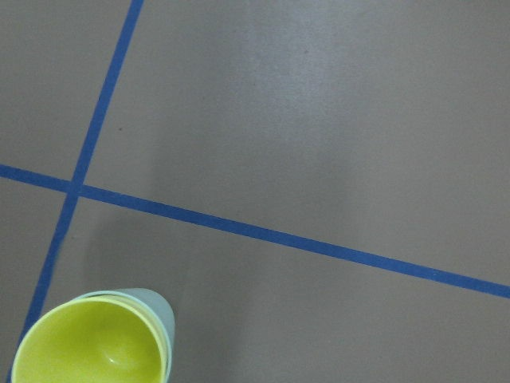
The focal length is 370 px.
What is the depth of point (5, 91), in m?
0.305
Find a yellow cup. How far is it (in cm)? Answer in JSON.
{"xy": [98, 339], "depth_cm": 26.6}
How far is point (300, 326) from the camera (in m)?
0.305
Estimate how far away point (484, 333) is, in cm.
31.7
